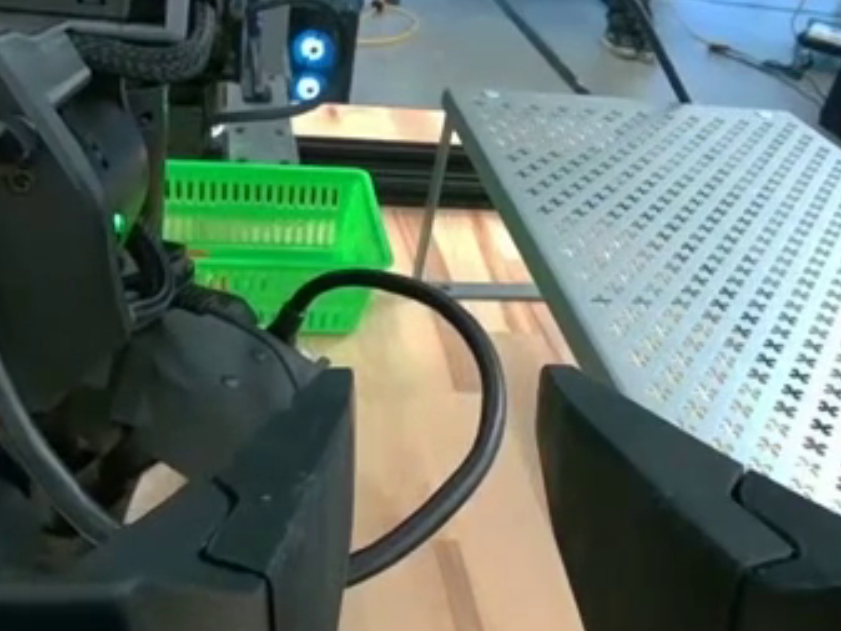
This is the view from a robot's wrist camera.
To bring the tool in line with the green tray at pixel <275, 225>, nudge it left.
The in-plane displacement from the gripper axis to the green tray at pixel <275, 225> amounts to 83 mm to the left and 98 mm down.
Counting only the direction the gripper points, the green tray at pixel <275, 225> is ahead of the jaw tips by 411 mm.
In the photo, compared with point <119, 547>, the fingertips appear higher.
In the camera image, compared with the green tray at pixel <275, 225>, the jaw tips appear lower.
